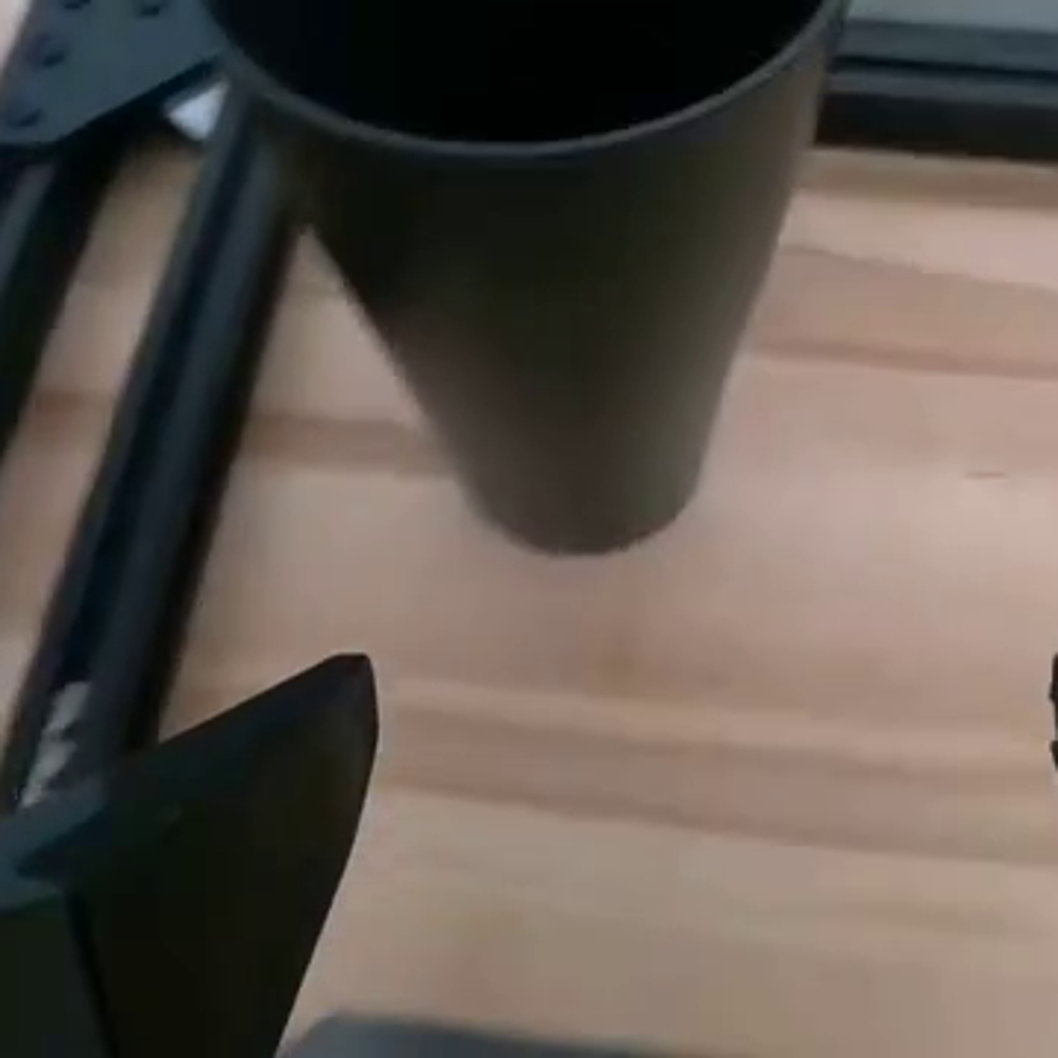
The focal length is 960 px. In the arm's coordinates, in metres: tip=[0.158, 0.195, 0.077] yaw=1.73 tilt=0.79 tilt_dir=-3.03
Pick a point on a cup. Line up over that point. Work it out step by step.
Cup: pixel (574, 268)
Spot straight below the gripper: (667, 825)
Gap right in the image: about -0.019 m
Gap up in the image: about 0.052 m
Image right, in the arm's axes = (cos(yaw), sin(yaw)) = (cos(1.73), sin(1.73)) = (-0.159, 0.987)
Image up, in the arm's axes = (-sin(yaw), cos(yaw)) = (-0.987, -0.159)
Move = gap right * image right + gap up * image up = -0.019 * (-0.159, 0.987) + 0.052 * (-0.987, -0.159) = (-0.048, -0.027) m
Target = tip + move = (0.158, 0.195) + (-0.048, -0.027) = (0.110, 0.168) m
Length of the move = sqrt((-0.048)^2 + (-0.027)^2) = 0.055 m
Lined up before the move (within 0.02 m)? 0.055 >= 0.02, so no
